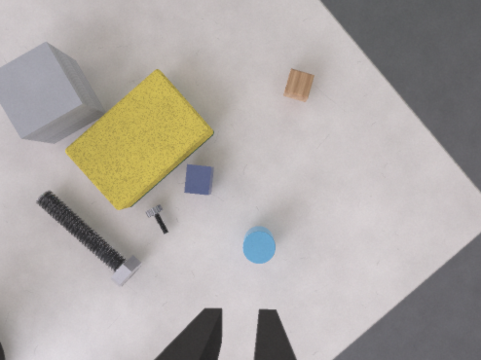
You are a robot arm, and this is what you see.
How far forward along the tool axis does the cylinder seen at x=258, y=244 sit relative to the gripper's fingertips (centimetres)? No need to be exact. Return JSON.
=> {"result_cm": 19}
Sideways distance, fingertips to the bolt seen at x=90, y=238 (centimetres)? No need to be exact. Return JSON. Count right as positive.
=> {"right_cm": -14}
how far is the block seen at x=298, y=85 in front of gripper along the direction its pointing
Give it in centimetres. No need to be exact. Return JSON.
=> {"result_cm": 21}
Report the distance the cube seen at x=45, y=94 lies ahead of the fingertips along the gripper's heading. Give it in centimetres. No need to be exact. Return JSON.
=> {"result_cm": 17}
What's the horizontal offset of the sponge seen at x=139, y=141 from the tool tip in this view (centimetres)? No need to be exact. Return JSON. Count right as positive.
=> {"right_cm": -9}
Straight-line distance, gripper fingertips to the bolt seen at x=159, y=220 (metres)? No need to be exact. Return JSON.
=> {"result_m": 0.23}
